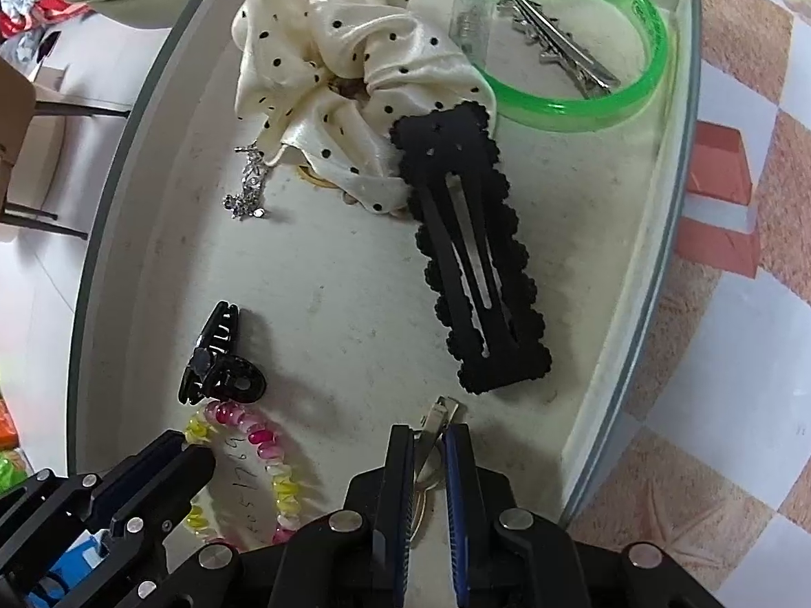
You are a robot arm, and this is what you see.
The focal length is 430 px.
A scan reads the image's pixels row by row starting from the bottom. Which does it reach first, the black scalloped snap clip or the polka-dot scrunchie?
the black scalloped snap clip
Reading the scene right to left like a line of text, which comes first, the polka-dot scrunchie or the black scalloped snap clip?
the black scalloped snap clip
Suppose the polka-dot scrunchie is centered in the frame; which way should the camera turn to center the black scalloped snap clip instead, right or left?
right
